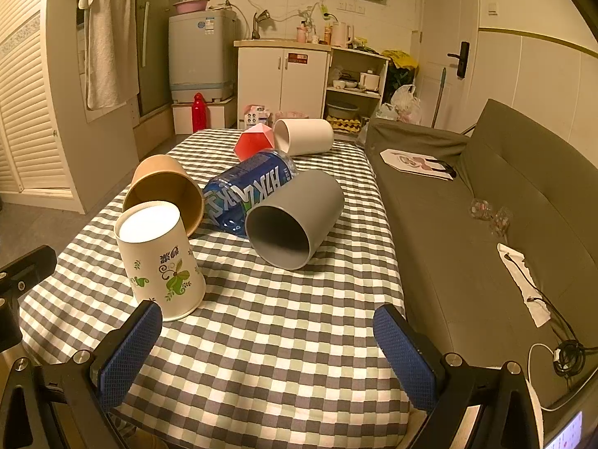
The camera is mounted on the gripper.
Query: Which way does the grey cup at pixel [281, 242] slide in the picture if it's pulled toward the brown paper cup at pixel [169, 181], right or left?
Result: left
Query: From the camera's view, does putting your hand on the left side of the grey cup at pixel [281, 242] and pushing move the grey cup at pixel [281, 242] toward the white cup at pixel [164, 274]?
Result: no
Query: Moving at the same steady speed straight from the camera, which could the gripper reach last, the white cup at pixel [164, 274] or the brown paper cup at pixel [169, 181]?
Result: the brown paper cup
